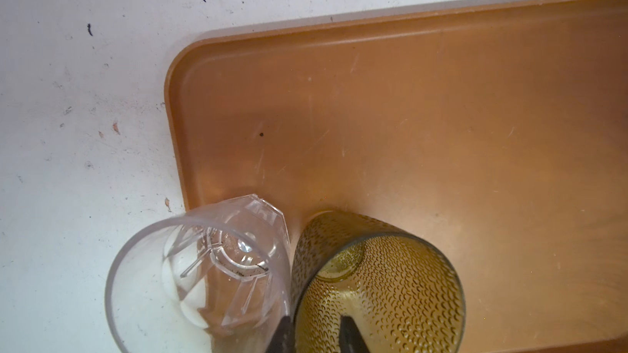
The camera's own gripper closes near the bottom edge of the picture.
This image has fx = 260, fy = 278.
- Please give the three-axis offset from the jaws to the smooth orange-brown tray @ [484, 126]. Use a full sentence.
- The gripper-frame move from the fingertips to the smooth orange-brown tray @ [484, 126] is 12.9 centimeters right, 3.9 centimeters up and 13.0 centimeters forward.
- Left of the end effector or right of it, where's the dimpled olive tumbler @ [363, 265]? Use a full sentence.
- To reach the dimpled olive tumbler @ [363, 265], the hand has to go right.
- How far must you still advance to be level with the dimpled olive tumbler @ [363, 265]? Use a full sentence.
- The approach depth from the fingertips to the dimpled olive tumbler @ [363, 265] is about 8.5 centimeters.
